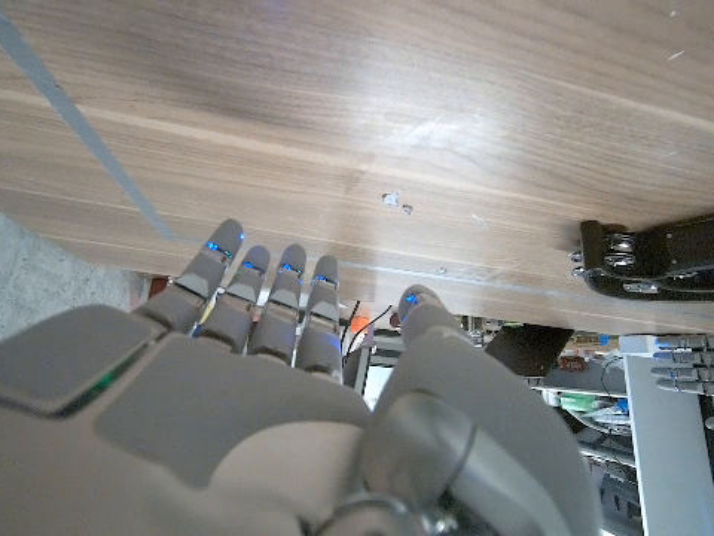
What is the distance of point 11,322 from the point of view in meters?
0.46

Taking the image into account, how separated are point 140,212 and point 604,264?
1.679 feet

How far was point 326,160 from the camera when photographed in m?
0.27

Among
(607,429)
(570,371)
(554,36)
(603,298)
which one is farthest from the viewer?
(570,371)

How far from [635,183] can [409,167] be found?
178 mm

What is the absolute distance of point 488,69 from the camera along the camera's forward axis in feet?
0.62

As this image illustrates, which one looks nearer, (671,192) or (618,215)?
(671,192)

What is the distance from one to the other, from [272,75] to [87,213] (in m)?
0.37

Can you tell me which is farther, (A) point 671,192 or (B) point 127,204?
(B) point 127,204

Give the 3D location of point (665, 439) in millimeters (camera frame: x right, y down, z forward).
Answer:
(1492, 776, 1710)

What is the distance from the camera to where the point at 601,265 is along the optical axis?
33.2 centimetres

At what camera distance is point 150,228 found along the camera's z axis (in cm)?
43.6

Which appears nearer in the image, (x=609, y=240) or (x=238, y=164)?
(x=238, y=164)

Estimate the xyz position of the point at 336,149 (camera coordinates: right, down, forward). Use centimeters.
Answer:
(-1.7, -8.5, 25.8)

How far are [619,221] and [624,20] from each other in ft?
0.75

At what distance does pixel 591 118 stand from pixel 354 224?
223mm

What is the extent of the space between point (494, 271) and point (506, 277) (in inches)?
1.47

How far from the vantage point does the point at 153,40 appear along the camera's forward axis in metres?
0.18

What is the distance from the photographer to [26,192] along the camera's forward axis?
1.181 feet

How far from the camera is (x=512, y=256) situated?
449 mm

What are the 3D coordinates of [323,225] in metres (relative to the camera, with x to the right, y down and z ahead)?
(-0.041, -0.046, 0.390)

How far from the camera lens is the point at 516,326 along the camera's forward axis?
1.12 metres

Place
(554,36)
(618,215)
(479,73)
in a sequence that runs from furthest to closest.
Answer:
(618,215) > (479,73) > (554,36)
